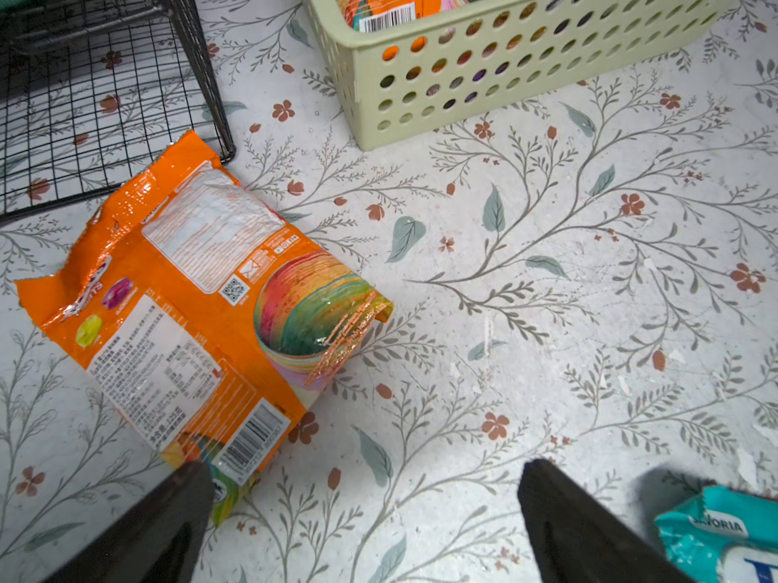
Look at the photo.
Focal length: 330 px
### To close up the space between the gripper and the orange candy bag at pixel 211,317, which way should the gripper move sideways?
left

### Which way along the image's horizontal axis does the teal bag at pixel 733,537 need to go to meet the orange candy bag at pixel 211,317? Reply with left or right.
left

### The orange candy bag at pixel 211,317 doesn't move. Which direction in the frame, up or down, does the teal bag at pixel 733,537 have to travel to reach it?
up

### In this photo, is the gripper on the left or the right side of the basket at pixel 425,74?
left

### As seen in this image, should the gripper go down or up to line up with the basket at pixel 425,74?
up

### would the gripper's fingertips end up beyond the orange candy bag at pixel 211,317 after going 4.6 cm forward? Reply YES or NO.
NO.

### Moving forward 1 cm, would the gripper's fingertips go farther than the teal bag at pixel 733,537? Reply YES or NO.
NO.

